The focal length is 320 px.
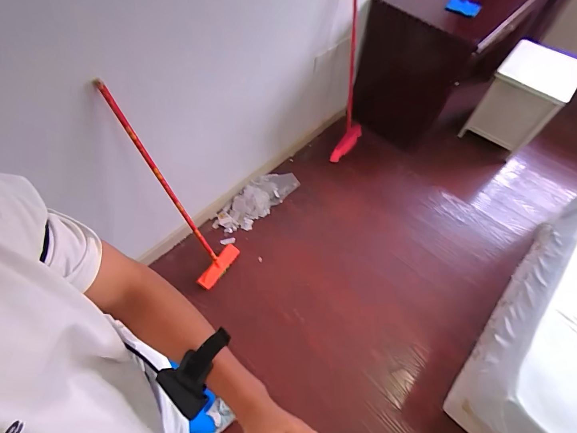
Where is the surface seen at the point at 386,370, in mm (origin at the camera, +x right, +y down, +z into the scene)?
(443, 694, 1458)

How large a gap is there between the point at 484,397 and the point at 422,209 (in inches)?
45.48

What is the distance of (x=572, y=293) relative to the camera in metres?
1.168

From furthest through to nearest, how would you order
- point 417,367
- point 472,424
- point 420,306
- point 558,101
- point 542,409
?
point 558,101 → point 420,306 → point 417,367 → point 472,424 → point 542,409

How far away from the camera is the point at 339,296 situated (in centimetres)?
168.2

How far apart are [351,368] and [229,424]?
0.566m

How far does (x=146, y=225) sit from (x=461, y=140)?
2.280 meters

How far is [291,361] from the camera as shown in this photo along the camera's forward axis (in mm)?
1485

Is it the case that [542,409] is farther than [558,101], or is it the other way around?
[558,101]

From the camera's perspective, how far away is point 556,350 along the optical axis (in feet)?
3.486

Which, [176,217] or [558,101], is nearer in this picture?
[176,217]

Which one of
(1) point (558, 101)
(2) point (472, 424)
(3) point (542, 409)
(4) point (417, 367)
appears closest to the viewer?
(3) point (542, 409)

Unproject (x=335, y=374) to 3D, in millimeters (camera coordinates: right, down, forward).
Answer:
(212, 710, 1445)

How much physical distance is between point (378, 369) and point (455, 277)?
2.261 ft

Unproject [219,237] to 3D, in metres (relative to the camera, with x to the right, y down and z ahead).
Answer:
(-0.378, 0.118, 1.780)

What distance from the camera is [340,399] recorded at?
1391 mm

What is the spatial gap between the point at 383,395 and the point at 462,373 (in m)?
0.358

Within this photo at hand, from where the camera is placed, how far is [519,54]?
2.085 m

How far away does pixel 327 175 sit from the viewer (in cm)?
216.1

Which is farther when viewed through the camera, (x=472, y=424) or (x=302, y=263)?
(x=302, y=263)

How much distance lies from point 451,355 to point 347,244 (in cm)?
74.9

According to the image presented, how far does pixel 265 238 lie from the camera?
1813 millimetres

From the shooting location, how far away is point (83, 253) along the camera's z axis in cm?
32.7
